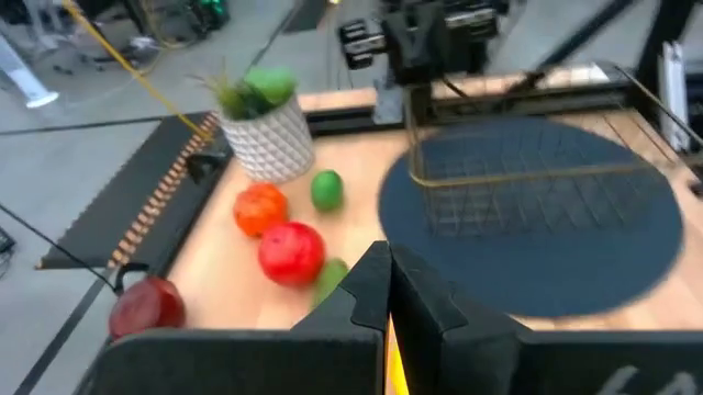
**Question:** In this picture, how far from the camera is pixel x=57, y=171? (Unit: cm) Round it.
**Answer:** around 255 centimetres

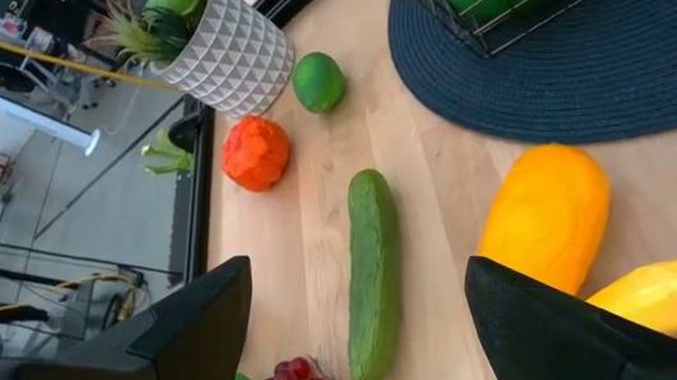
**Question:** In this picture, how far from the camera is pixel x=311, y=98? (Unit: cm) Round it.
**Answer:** around 41 centimetres

